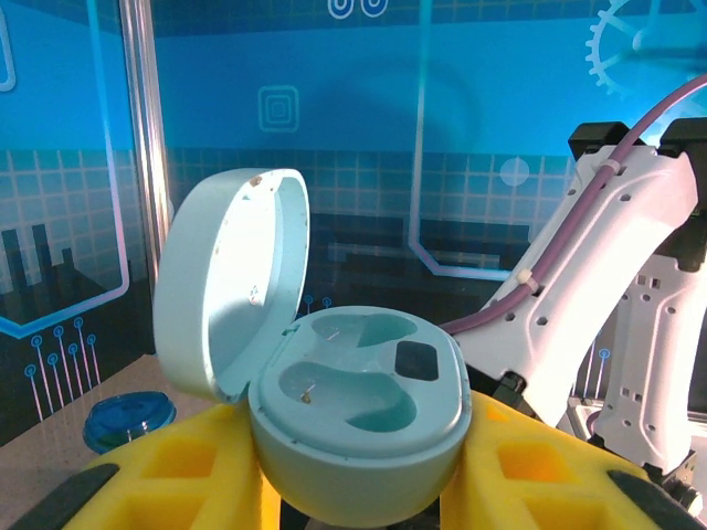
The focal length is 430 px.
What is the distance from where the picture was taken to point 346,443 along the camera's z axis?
60 millimetres

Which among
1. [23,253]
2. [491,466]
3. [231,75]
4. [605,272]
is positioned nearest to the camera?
[491,466]

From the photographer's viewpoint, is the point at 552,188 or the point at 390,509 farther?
the point at 552,188

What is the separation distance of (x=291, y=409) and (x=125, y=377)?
84.1 centimetres

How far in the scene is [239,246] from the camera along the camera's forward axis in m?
0.09

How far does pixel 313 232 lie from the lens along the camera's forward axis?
2.562 ft

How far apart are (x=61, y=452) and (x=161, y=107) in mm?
588

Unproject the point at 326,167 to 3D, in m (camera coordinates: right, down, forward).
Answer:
(-0.047, -0.168, 0.744)

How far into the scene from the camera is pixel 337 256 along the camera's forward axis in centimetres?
78.0

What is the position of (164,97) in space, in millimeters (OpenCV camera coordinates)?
(-348, -306, 785)

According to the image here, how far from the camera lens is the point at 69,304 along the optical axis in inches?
27.01

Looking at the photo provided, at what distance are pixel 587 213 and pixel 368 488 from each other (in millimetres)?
250

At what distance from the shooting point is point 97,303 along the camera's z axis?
741mm

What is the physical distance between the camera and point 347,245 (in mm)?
770

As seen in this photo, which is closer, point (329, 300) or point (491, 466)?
point (491, 466)

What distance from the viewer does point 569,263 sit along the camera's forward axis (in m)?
0.25

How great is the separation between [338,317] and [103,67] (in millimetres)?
811

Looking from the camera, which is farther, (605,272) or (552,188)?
(552,188)

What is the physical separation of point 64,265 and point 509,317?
0.69 meters

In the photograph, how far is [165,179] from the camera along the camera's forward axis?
0.82 m

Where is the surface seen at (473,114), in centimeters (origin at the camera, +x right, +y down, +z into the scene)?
(18.6, -23.3, 66.5)

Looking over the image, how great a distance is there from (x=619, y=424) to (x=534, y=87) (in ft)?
1.57

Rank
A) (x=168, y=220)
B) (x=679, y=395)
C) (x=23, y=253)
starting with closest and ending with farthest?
(x=679, y=395) → (x=23, y=253) → (x=168, y=220)
